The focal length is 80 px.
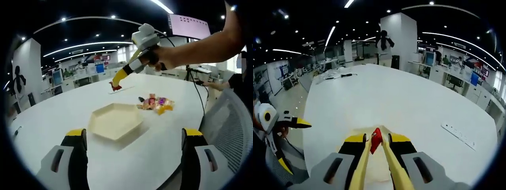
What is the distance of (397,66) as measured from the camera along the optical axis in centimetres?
254.3

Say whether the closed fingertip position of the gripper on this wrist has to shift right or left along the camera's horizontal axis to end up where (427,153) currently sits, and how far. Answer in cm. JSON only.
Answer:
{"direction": "right", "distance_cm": 16.4}

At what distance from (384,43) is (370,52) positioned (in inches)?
166.12

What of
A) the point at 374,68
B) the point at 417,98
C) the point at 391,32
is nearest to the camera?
the point at 417,98

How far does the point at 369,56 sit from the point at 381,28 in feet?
11.06

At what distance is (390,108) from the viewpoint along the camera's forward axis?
43.2 cm

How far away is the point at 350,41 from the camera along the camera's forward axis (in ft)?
15.86

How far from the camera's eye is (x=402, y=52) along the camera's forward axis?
7.643 feet

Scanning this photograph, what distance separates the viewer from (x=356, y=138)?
87 mm

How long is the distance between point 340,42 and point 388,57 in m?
4.95

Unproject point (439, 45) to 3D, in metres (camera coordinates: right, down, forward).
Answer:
(4.366, -3.612, 3.805)

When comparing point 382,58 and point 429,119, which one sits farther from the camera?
point 382,58

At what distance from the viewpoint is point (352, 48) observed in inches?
202.58

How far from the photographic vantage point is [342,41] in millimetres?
4721

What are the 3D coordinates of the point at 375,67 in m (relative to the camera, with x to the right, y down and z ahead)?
(-0.040, -0.470, 1.295)

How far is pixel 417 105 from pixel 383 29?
10.670ft

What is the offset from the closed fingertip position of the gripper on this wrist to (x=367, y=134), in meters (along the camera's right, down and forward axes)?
(-0.052, 0.086, 0.161)

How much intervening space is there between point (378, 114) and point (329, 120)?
0.24 m

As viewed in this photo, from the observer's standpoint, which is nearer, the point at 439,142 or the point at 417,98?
the point at 439,142

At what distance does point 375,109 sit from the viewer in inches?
16.83

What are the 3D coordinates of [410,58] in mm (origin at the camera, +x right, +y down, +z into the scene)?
(1154, -1364, 2603)

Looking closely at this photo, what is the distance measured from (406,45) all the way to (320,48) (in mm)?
5740

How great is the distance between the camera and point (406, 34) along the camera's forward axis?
2091 mm

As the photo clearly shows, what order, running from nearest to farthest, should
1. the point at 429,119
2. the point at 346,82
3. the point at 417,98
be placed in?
the point at 429,119 → the point at 417,98 → the point at 346,82

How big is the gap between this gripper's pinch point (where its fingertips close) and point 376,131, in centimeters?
1.4

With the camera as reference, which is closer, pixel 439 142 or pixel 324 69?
pixel 439 142

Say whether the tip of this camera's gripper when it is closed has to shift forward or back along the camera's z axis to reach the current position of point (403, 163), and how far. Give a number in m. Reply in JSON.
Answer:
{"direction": "back", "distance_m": 0.081}
